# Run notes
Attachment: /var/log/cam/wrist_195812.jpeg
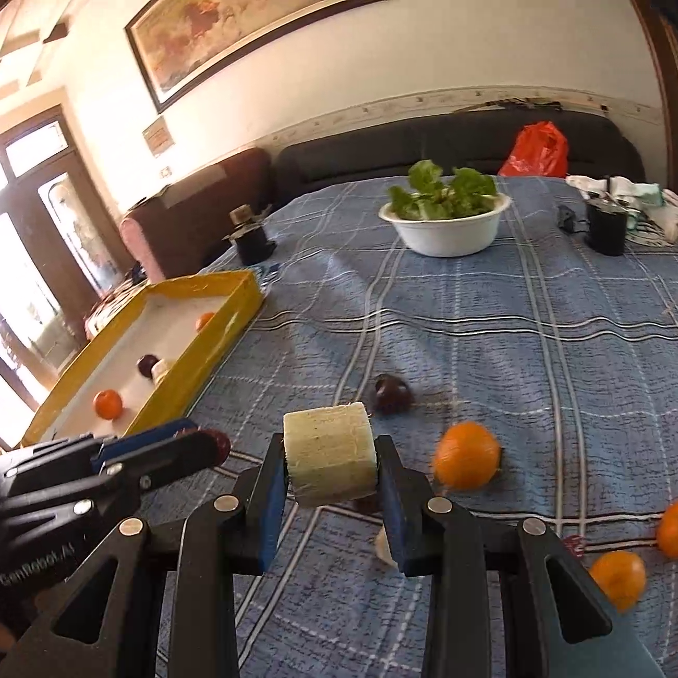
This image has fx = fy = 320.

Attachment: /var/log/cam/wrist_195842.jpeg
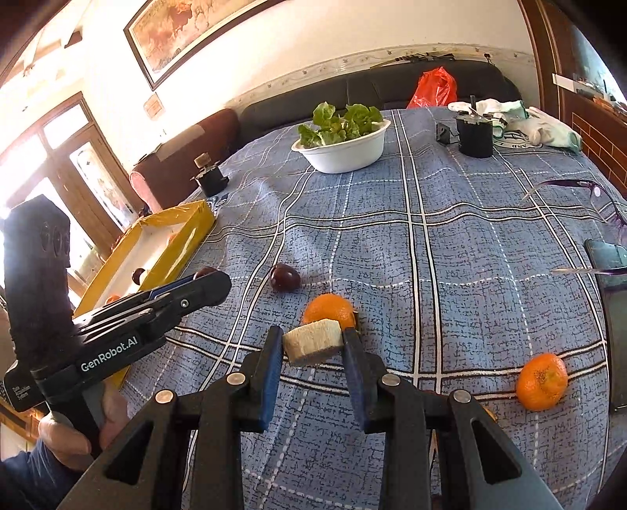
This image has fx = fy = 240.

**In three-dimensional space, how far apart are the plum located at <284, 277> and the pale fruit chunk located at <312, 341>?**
approximately 97 millimeters

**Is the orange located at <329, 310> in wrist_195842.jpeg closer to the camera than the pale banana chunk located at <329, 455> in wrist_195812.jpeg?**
nope

